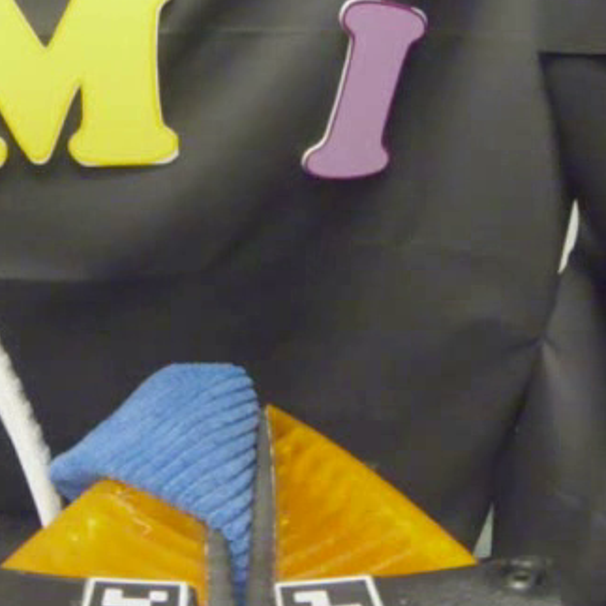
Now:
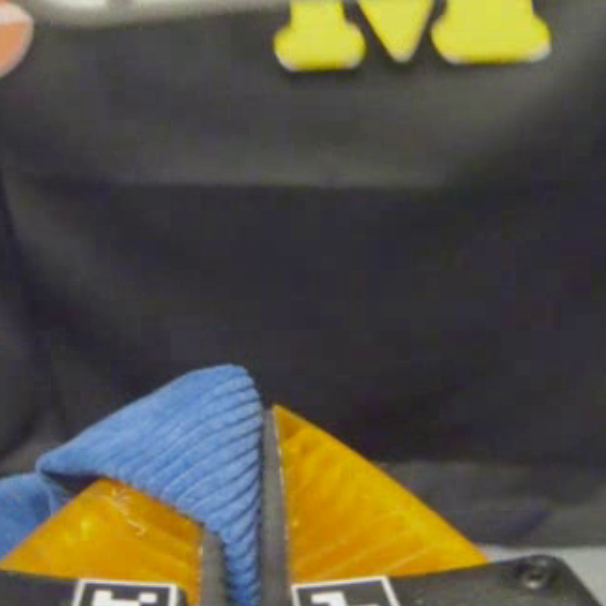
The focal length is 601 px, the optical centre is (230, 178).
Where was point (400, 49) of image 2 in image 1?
[38, 155]
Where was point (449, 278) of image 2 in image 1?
[106, 356]
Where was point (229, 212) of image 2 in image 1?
out of view
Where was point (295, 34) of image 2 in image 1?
out of view
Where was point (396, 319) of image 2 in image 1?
[65, 393]
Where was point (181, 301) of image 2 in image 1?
out of view
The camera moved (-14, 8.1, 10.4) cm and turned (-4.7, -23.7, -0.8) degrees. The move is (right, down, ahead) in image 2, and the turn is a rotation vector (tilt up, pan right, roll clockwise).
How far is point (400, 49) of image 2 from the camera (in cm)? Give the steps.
In image 1: (38, 155)
Lens distortion: too large to triangulate
Depth by eye ≈ 74.0 cm
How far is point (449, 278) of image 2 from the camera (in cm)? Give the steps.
In image 1: (106, 356)
Lens distortion: too large to triangulate
Depth by eye ≈ 85.0 cm
